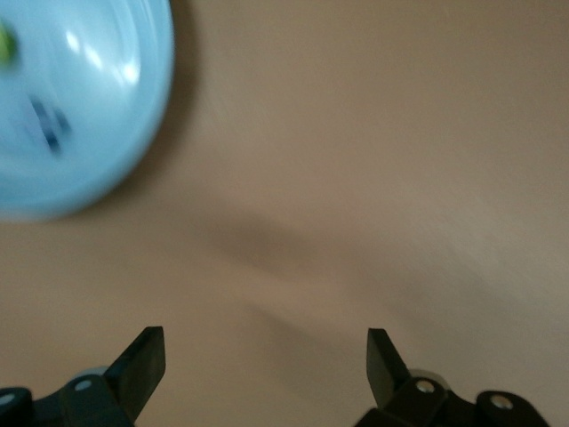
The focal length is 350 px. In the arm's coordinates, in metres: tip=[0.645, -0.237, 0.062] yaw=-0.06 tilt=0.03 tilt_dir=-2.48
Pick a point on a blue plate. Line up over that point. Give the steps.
Blue plate: at (85, 82)
Where the gripper would land: (273, 301)
Offset right in the image ≈ -0.112 m
Offset up in the image ≈ 0.142 m
Image right, in the arm's axes = (cos(yaw), sin(yaw)) = (cos(-0.06), sin(-0.06)) = (0.998, -0.060)
Image up, in the arm's axes = (-sin(yaw), cos(yaw)) = (0.060, 0.998)
Move = offset right · image right + offset up · image up = -0.112 · (0.998, -0.060) + 0.142 · (0.060, 0.998) = (-0.103, 0.148) m
New position = tip + move = (0.645, -0.237) + (-0.103, 0.148) = (0.542, -0.089) m
Distance to move = √((-0.103)² + 0.148²) = 0.180 m
Lined up already (within 0.02 m)? 0.180 ≥ 0.02, so no
